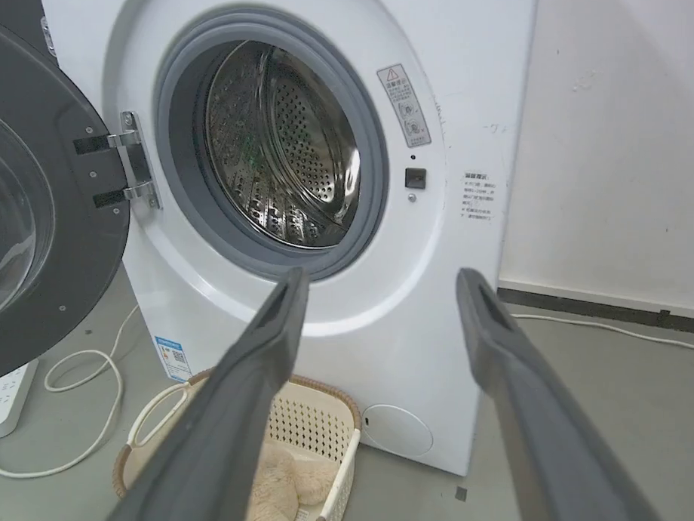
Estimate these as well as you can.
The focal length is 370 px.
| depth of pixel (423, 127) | 362mm |
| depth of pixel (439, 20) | 299mm |
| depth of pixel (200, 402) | 71mm |
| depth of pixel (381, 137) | 389mm |
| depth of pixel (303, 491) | 530mm |
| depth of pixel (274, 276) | 544mm |
